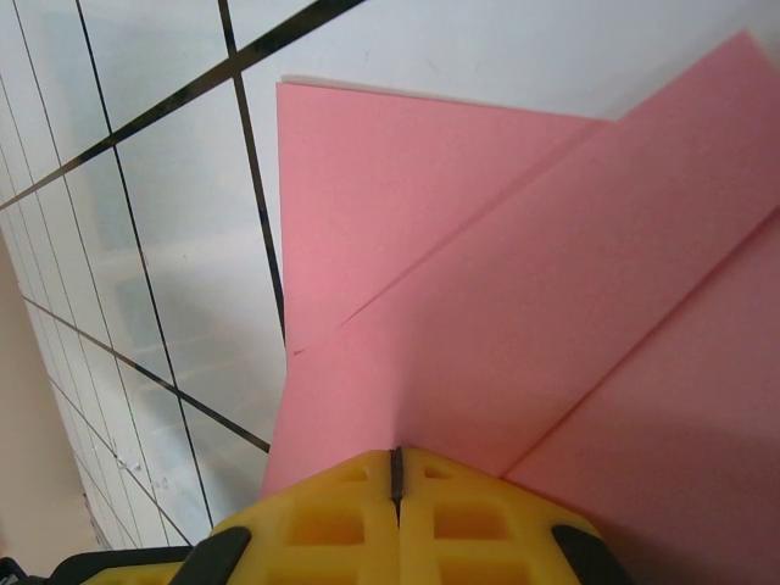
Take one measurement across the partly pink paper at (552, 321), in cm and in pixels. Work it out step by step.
True size ~ 2.7 cm
Endpoints: (470, 220), (600, 379)
Size in the image = sqrt((600 - 470)**2 + (379 - 220)**2) = 205 px
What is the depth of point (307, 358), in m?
0.11
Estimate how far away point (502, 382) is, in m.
0.07
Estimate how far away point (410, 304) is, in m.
0.08
